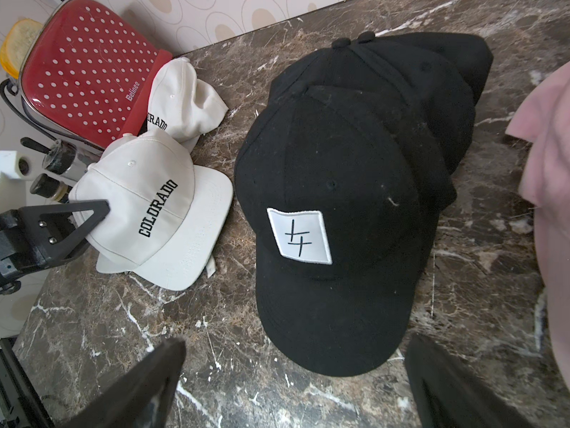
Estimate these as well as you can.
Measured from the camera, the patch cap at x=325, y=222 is 173 mm away.
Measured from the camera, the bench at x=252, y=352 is 262 mm away.
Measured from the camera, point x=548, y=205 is 153 mm away.
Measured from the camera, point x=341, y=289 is 204 mm away.
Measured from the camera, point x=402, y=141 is 153 mm away.
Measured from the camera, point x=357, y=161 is 154 mm away.
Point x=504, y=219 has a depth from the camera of 188 mm.
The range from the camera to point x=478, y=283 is 184 mm.
